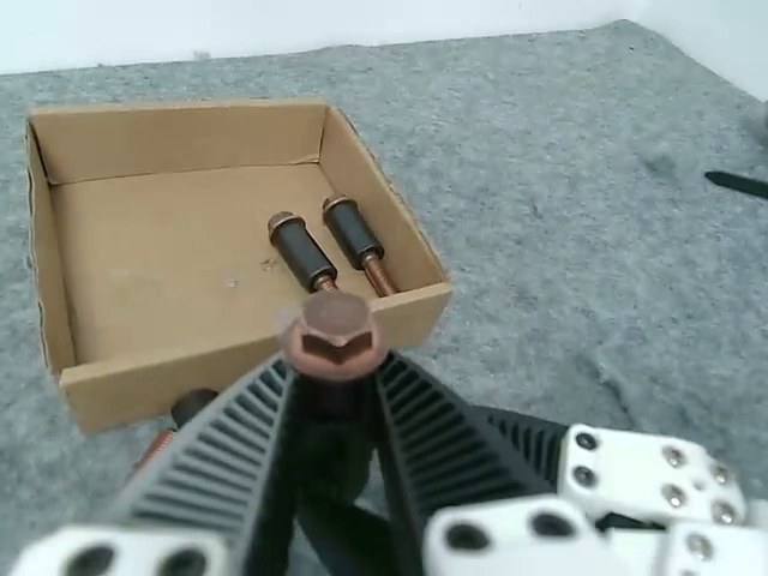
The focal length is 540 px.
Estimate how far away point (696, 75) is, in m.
0.560
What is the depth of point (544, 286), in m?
0.300
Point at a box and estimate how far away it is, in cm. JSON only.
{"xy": [166, 288], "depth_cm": 24.7}
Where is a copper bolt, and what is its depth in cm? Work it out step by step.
Pixel: (331, 345)
Endpoints: (287, 357), (373, 320)
Span in the image = √((373 - 287)² + (357 - 320)²) = 94 px
Actual span ≈ 1.9 cm
Distance from the camera = focal length × actual span / span in the image = 540 × 1.9 / 94 = 10.9 cm
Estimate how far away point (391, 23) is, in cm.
46.9
